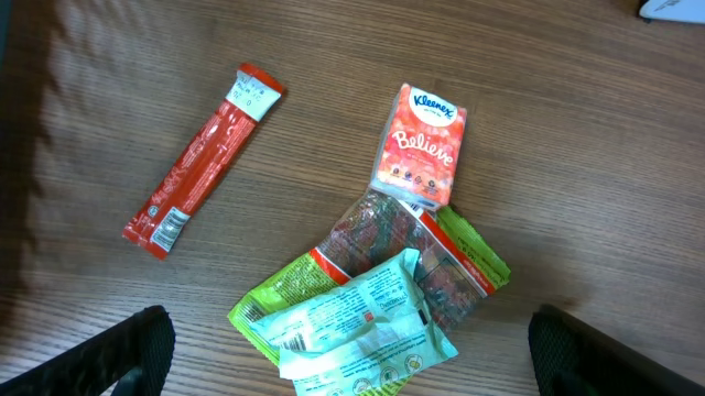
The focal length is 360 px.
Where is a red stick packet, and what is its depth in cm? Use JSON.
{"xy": [152, 229], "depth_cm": 25.1}
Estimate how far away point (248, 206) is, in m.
0.27
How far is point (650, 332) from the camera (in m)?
0.32
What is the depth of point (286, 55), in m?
0.26
